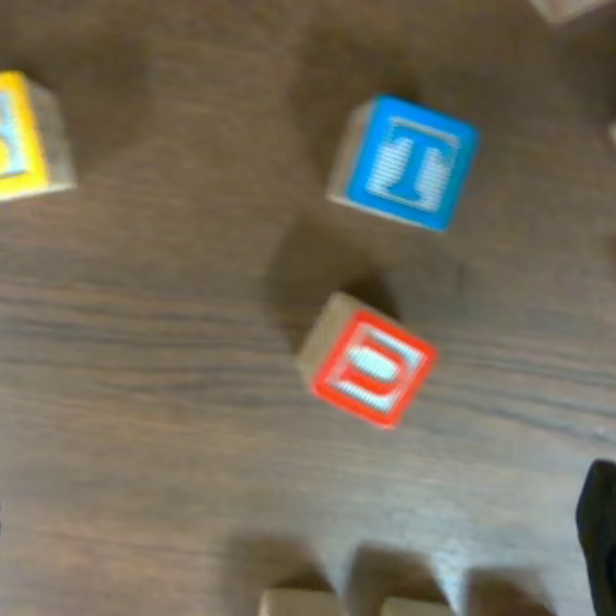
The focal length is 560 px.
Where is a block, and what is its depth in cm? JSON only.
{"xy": [404, 156], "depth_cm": 15.7}
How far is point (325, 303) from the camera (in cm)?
19.6
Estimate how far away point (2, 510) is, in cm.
9.1
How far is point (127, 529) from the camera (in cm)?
20.8
